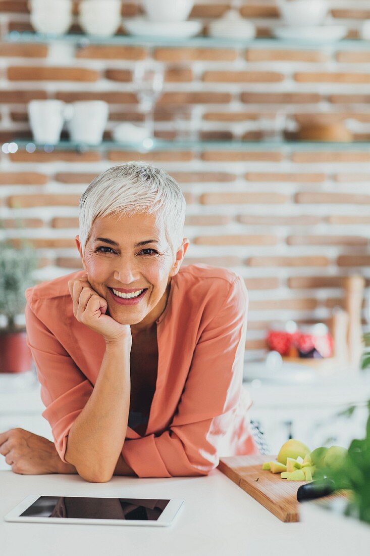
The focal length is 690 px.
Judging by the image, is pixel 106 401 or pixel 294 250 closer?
pixel 106 401

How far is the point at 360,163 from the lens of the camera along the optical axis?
313 cm

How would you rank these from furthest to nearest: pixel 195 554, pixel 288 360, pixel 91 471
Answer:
pixel 288 360 → pixel 91 471 → pixel 195 554

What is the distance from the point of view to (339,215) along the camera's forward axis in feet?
10.3

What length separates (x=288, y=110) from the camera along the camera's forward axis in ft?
10.1

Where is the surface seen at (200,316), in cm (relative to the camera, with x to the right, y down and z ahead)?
(4, 9, 161)

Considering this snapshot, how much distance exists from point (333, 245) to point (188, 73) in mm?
1003

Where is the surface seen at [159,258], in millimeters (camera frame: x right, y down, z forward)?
(-56, -43, 1508)

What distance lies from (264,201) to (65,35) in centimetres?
110

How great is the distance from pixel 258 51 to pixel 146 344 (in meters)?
1.76

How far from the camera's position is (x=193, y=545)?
106cm

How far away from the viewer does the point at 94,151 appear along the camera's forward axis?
9.72 feet

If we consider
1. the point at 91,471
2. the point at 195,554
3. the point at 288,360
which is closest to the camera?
the point at 195,554

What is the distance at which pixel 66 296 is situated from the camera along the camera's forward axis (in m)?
1.63

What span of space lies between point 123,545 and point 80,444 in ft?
1.43

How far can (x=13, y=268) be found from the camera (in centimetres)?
277

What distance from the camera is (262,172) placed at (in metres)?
3.07

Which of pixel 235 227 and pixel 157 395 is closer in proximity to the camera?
pixel 157 395

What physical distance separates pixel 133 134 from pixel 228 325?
1.50m

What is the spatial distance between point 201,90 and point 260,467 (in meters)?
1.99

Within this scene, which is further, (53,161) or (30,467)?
(53,161)

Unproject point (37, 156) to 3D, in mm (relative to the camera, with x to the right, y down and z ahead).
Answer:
(-630, -517, 2945)

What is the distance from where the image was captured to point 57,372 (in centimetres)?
158
